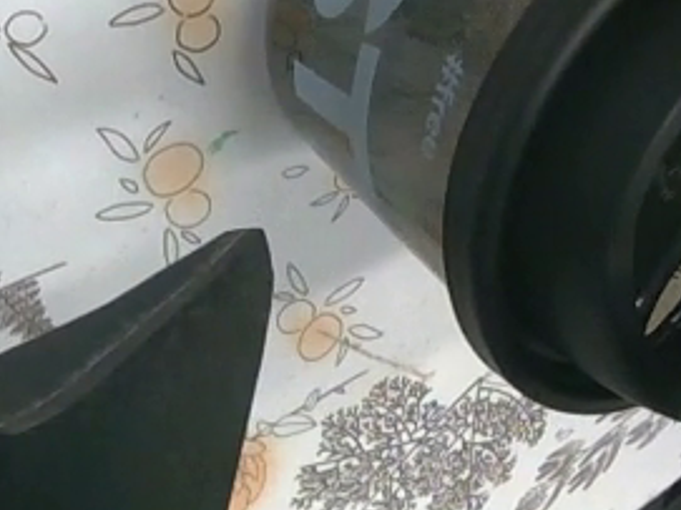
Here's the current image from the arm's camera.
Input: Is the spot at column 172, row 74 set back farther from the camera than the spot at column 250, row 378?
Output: yes
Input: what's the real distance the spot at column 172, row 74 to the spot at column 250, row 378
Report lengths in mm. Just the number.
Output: 79
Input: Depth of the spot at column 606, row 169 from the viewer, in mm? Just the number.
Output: 118
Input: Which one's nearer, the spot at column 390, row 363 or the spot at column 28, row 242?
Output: spot at column 28, row 242
